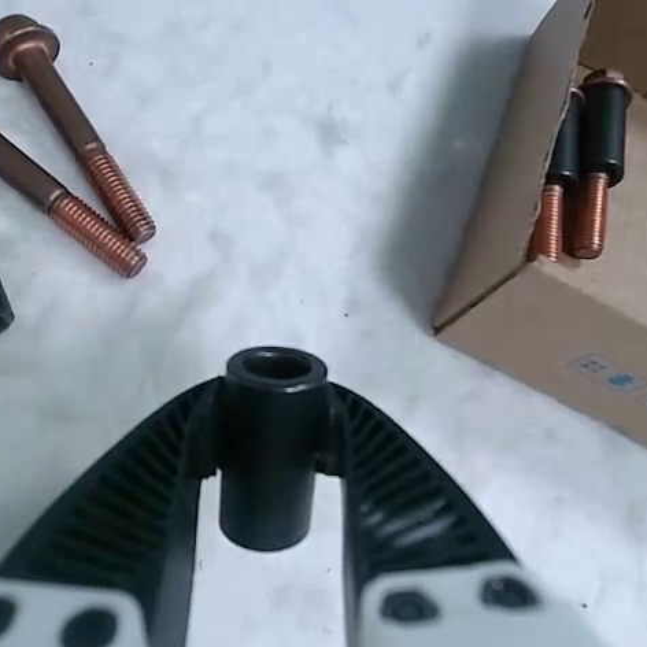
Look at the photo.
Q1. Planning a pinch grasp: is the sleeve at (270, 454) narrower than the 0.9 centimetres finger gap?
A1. No.

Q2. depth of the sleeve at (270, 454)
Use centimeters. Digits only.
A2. 11.4

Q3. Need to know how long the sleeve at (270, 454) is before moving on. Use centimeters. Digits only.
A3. 4.0

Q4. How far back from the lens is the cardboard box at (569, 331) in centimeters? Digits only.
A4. 14.3

